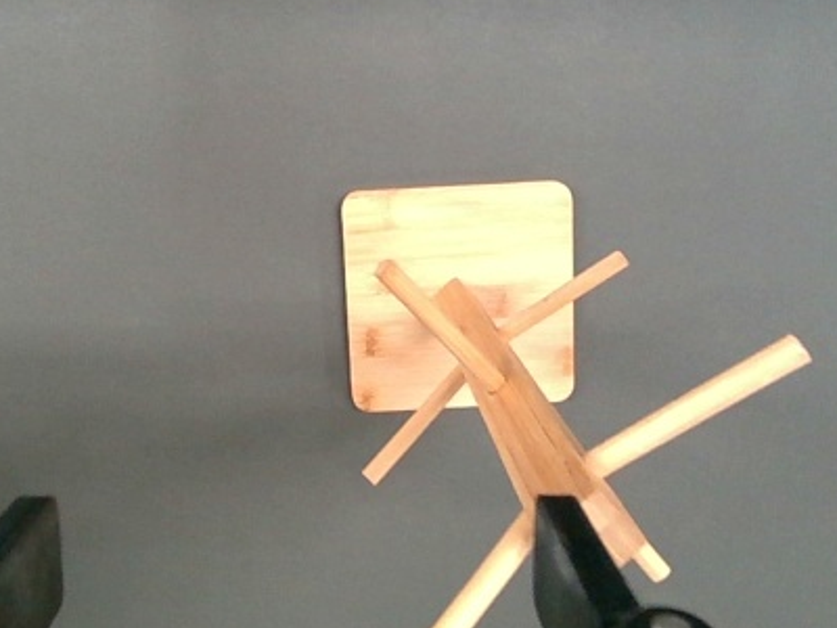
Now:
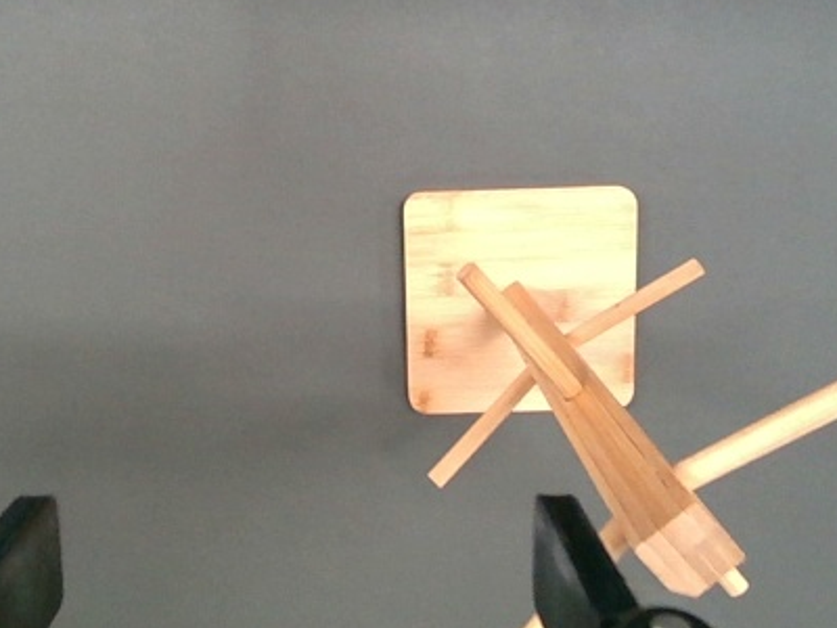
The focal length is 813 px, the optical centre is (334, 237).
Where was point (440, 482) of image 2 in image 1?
[374, 479]
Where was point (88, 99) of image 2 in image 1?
[22, 104]
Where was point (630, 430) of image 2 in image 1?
[547, 421]
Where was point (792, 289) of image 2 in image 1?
[725, 279]
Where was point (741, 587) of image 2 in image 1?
[663, 572]
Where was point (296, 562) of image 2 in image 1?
[244, 564]
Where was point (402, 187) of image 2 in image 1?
[341, 186]
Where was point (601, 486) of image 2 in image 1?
[514, 477]
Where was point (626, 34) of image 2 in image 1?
[557, 31]
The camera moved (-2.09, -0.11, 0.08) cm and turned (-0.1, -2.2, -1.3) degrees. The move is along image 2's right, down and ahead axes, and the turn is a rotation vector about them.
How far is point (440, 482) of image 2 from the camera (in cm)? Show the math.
Same point in image 1: (374, 479)
Lens distortion: small
Corrected for the turn = (374, 479) rotated by (0.1, 2.2, 1.3) degrees = (400, 479)
Parallax in x = 400 - 440 = -40 px
Pixels from centre = 400 - 334 = 66 px
Depth = (focal length * move right - pixels from centre * move ahead) / parallax = (813 * (-2.09) - 66 * 0.08) / (-40) = (-1699.17 - 5.28) / (-40) = -1704.45 / (-40) = 42.6 cm
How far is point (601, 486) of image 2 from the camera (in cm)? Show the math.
Same point in image 1: (514, 477)
Lens distortion: small
Corrected for the turn = (514, 477) rotated by (0.1, 2.2, 1.3) degrees = (541, 482)
Parallax in x = 541 - 601 = -60 px
Pixels from centre = 541 - 334 = 207 px
Depth = (focal length * move right - pixels from centre * move ahead) / parallax = (813 * (-2.09) - 207 * 0.08) / (-60) = (-1699.17 - 16.56) / (-60) = -1715.73 / (-60) = 28.6 cm
